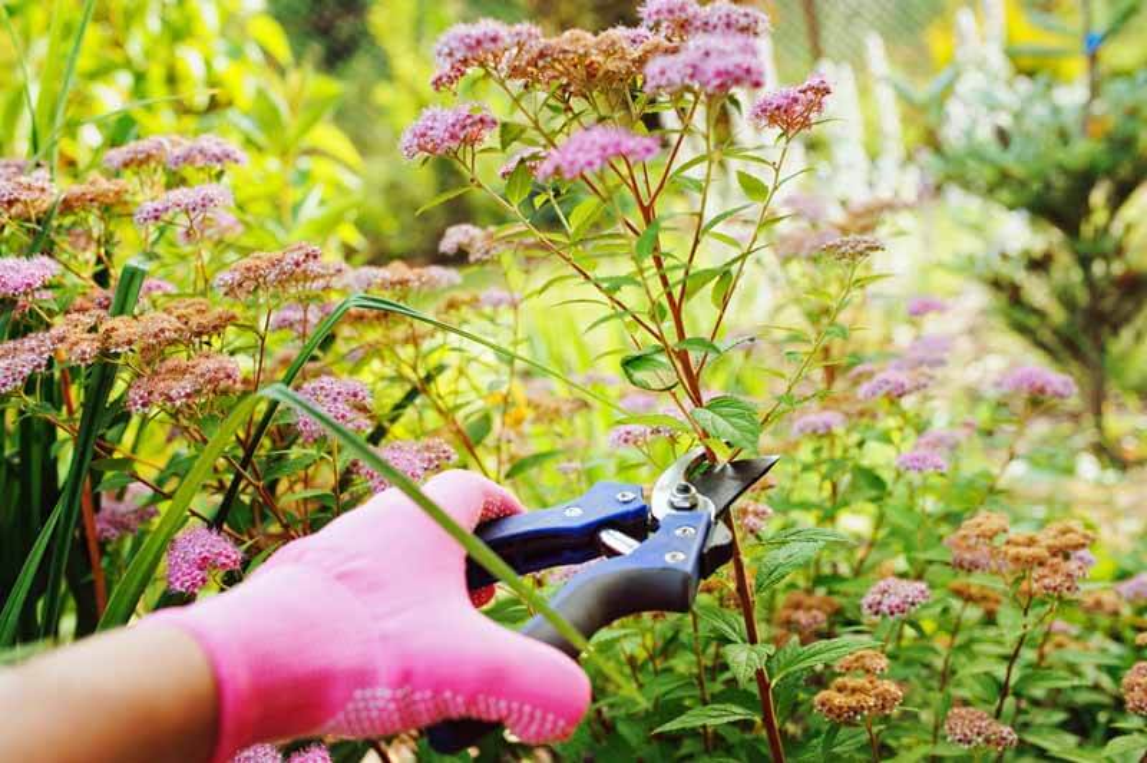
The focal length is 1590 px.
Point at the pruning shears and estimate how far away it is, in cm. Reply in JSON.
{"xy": [625, 552], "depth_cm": 67.5}
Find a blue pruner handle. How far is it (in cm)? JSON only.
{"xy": [562, 531], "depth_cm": 70.5}
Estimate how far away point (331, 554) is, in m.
0.613
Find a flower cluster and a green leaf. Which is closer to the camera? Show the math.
Flower cluster: at (1024, 552), depth ≈ 88.0 cm
Green leaf: at (443, 522), depth ≈ 59.3 cm
Compare the depths: 59.3 < 88.0
Closer: green leaf
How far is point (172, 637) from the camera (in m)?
0.549
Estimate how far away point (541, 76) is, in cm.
74.8
